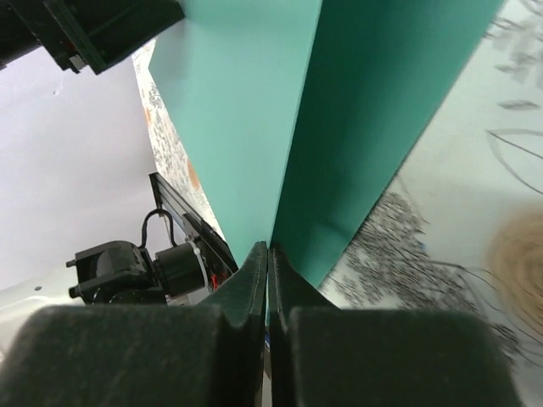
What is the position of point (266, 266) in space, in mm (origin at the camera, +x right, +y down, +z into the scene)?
(-2, 20, 112)

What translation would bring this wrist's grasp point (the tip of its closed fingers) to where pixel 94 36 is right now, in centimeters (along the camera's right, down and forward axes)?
(-12.2, -13.9, 8.1)

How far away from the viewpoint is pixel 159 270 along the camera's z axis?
1.276ft

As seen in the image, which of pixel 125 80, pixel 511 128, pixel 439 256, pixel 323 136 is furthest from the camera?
pixel 125 80

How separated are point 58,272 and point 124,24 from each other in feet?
0.86

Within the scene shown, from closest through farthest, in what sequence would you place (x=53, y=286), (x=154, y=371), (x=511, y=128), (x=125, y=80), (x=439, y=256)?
(x=154, y=371)
(x=511, y=128)
(x=439, y=256)
(x=53, y=286)
(x=125, y=80)

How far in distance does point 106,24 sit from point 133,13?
22 mm

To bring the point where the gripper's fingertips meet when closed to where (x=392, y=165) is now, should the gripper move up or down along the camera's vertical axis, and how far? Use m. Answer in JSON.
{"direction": "up", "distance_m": 0.035}

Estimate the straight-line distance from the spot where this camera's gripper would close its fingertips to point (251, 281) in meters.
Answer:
0.05

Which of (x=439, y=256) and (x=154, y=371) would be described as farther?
(x=439, y=256)

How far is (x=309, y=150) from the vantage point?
0.14 m

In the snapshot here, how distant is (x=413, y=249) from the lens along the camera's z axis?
12.8 cm

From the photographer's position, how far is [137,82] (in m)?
0.60

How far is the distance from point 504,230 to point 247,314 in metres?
0.08

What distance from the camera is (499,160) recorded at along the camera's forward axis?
0.09 metres

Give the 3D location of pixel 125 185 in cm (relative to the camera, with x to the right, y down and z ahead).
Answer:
(-28.6, -4.3, 65.1)

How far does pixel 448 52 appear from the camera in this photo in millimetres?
95

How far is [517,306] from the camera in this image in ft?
0.32

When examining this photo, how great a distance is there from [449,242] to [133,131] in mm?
625

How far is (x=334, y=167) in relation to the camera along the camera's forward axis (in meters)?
0.15

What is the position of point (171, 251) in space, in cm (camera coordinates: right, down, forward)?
(-12.2, 5.4, 40.7)

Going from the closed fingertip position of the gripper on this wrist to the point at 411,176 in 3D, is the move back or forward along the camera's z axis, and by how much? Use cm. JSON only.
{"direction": "back", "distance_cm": 3.0}

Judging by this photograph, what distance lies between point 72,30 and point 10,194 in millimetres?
477

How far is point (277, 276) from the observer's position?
10.0cm

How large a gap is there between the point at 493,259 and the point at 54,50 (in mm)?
279

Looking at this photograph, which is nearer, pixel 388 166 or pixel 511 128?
pixel 511 128

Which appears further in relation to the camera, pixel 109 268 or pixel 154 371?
pixel 109 268
